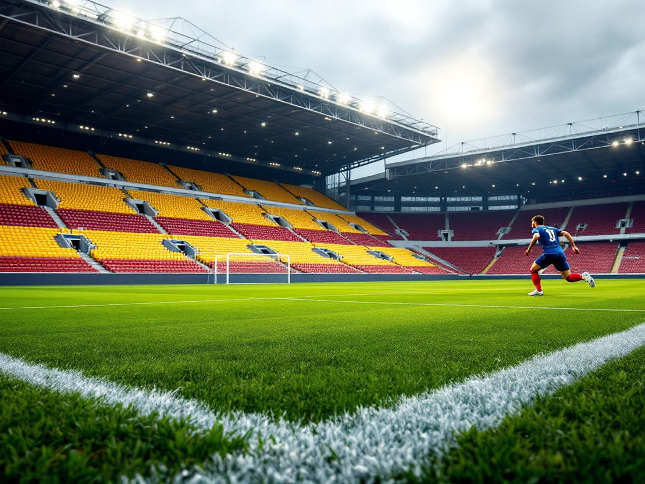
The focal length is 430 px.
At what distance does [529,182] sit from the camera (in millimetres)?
45539

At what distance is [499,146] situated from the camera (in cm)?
3377

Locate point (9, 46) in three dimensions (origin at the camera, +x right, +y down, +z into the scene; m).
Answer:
(-14.89, -9.29, 20.50)

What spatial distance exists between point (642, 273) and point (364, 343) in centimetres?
3968

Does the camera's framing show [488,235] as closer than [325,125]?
No

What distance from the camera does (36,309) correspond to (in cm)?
666

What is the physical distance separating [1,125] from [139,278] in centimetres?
1818

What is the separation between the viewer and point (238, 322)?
5.01 metres

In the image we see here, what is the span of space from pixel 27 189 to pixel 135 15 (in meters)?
12.6

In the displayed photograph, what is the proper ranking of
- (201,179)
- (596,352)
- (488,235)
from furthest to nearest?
(488,235)
(201,179)
(596,352)

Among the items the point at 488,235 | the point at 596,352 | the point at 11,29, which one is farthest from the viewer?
the point at 488,235

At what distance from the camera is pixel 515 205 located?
5070 cm

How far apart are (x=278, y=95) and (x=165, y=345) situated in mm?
25950

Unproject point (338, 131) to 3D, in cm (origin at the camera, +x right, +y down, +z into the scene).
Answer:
(127, -863, 3388)

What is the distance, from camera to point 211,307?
7258mm

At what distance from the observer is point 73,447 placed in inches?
47.6

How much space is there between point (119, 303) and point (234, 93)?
2143 cm

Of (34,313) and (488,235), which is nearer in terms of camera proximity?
(34,313)

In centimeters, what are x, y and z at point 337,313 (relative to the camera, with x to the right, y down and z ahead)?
(21, 104, 631)

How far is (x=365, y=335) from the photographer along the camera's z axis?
387 cm

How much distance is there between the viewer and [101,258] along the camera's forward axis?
2104cm

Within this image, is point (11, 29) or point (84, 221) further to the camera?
point (84, 221)

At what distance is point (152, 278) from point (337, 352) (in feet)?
64.0
